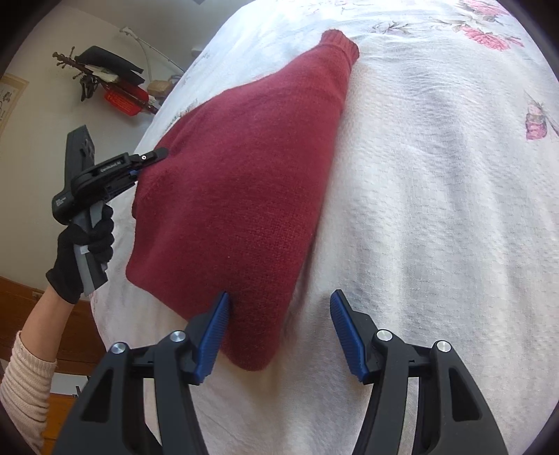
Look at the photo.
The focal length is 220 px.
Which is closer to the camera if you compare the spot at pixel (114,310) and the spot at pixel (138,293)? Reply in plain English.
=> Looks like the spot at pixel (138,293).
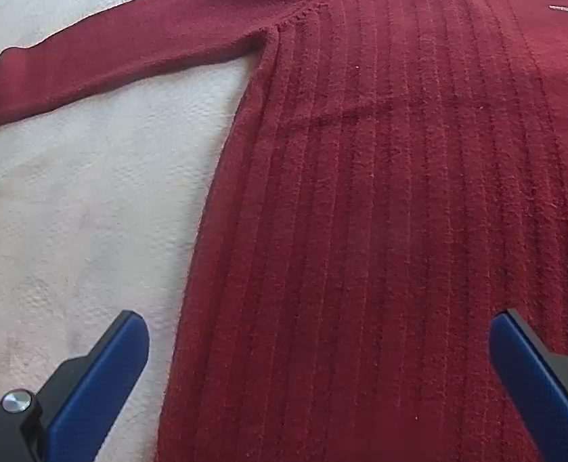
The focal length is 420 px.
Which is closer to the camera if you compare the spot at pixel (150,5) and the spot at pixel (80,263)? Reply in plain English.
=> Looks like the spot at pixel (80,263).
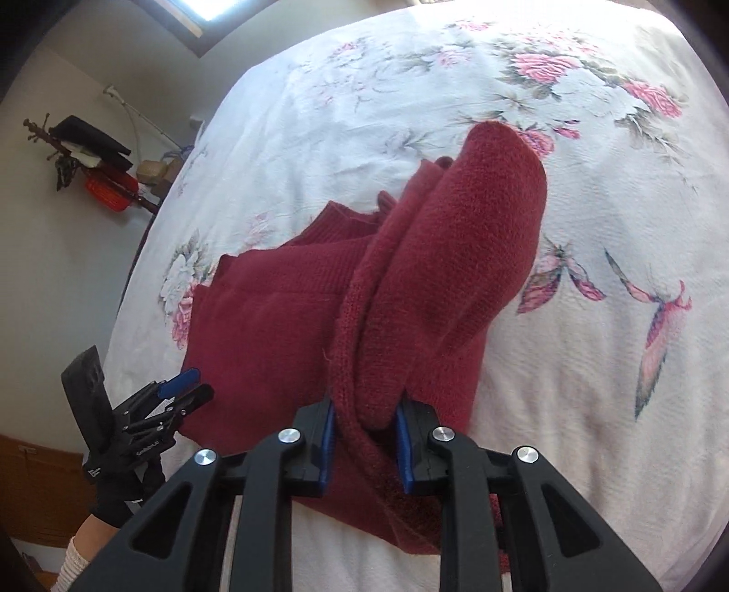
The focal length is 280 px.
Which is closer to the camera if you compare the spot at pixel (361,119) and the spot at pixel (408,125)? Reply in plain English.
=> Looks like the spot at pixel (408,125).
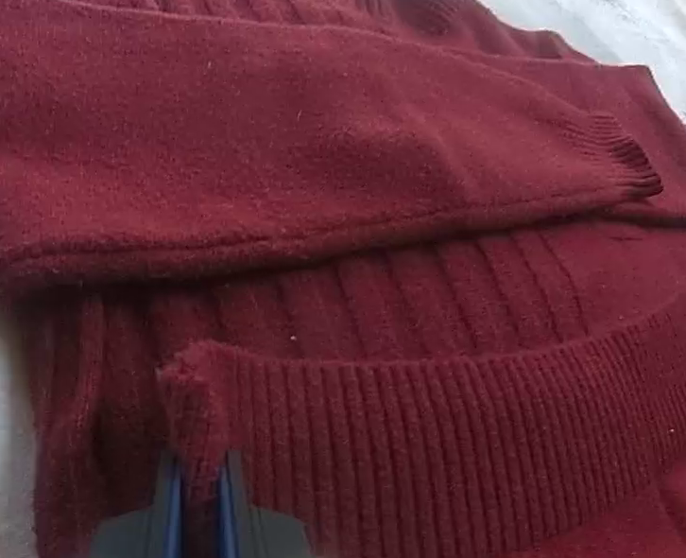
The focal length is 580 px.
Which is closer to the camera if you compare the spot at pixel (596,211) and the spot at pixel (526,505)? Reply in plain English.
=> Looks like the spot at pixel (526,505).
